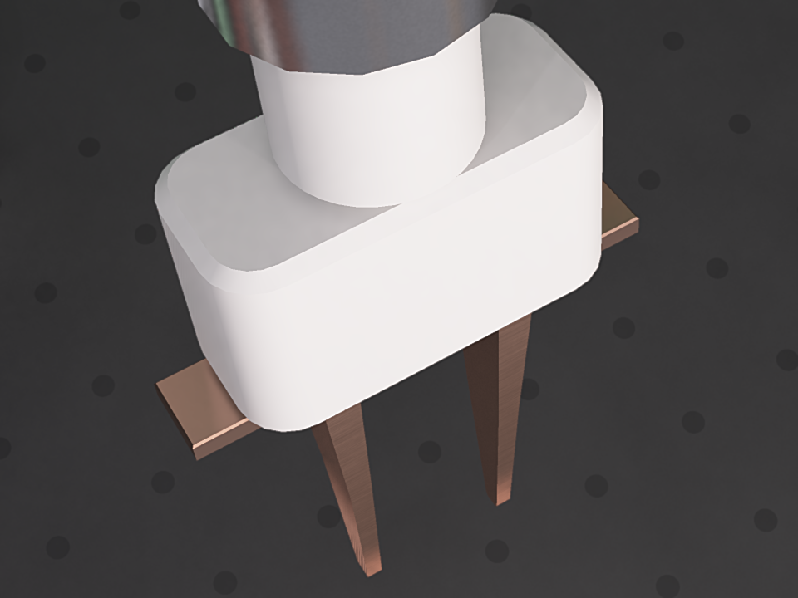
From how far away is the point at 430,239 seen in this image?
1.154 ft

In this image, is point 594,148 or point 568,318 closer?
point 594,148

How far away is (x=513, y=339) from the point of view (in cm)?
41.9

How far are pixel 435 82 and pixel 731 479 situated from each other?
1.264ft

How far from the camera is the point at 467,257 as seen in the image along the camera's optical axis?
36.3 centimetres

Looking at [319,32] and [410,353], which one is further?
[410,353]

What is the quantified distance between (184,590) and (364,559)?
198mm

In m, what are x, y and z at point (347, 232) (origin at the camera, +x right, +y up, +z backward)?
(-0.011, 0.014, -0.341)

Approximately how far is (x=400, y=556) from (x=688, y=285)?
0.545ft

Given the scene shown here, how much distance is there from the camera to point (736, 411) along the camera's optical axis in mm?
674

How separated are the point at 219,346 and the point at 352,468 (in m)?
0.074

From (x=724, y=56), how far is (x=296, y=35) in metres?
0.466

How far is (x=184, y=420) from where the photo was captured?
1.264ft

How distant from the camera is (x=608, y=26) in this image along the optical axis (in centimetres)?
73.3

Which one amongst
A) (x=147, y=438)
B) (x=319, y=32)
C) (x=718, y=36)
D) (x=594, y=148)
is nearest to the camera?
(x=319, y=32)

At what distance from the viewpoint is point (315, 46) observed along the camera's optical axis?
0.296 m

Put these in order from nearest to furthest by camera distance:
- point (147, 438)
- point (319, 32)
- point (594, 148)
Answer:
point (319, 32), point (594, 148), point (147, 438)

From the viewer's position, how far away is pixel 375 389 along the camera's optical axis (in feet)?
1.245

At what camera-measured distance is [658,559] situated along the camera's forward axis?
2.145 ft

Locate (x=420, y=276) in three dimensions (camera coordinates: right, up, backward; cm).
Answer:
(0.5, 0.5, -35.9)

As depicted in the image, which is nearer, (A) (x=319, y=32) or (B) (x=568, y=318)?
(A) (x=319, y=32)

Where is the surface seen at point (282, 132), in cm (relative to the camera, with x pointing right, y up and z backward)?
(-2.4, 3.4, -33.4)
